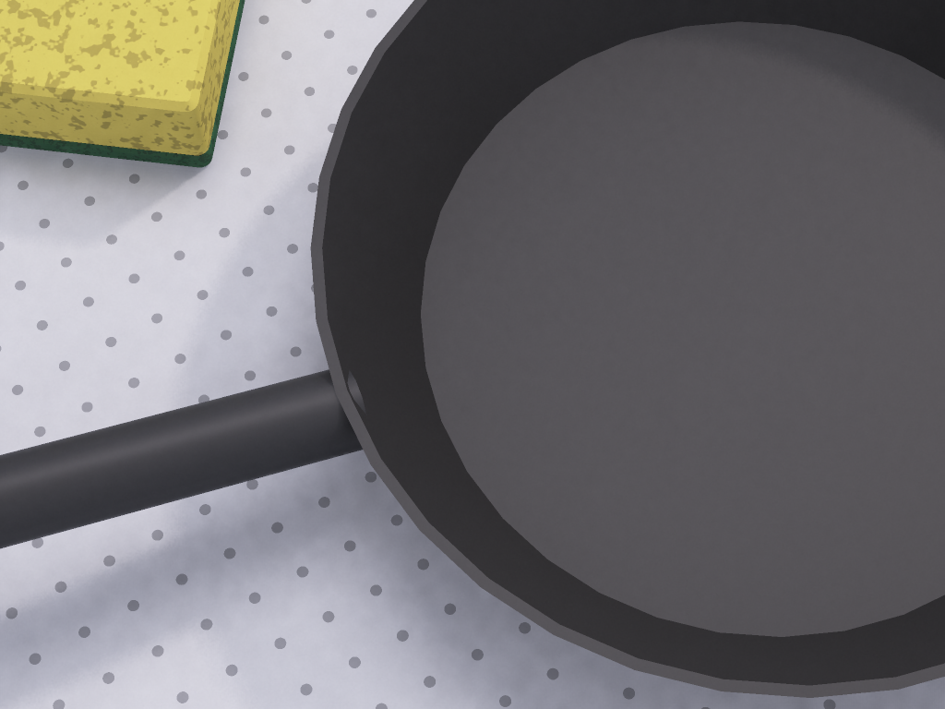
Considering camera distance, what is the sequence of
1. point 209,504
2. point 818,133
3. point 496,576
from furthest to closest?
point 818,133
point 209,504
point 496,576

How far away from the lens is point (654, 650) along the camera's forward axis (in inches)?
20.55

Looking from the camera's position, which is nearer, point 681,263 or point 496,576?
point 496,576

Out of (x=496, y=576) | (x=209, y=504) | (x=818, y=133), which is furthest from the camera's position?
(x=818, y=133)

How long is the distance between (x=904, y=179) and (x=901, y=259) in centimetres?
2.5

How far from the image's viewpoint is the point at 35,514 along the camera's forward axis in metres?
0.52

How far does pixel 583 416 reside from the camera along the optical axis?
58.0cm

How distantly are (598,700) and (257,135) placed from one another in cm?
19.1

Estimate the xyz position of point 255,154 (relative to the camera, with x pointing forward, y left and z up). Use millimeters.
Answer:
(619, 62, 57)

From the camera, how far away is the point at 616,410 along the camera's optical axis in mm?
581

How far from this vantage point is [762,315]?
1.942 feet

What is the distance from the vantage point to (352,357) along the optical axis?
1.806 feet

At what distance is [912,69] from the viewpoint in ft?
2.04

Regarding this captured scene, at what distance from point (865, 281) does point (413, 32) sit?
0.14 meters

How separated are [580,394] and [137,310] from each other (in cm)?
12.5

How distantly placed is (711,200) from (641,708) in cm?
14.6

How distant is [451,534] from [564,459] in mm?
57

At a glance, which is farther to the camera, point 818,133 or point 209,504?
point 818,133

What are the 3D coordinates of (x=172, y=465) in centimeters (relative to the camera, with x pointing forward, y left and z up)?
(52.5, 7.3, -2.7)

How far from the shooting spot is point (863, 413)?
1.902ft

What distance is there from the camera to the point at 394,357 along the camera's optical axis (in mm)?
572

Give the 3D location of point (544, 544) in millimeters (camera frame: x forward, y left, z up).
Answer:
(566, -19, -50)

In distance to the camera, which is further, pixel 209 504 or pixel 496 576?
pixel 209 504
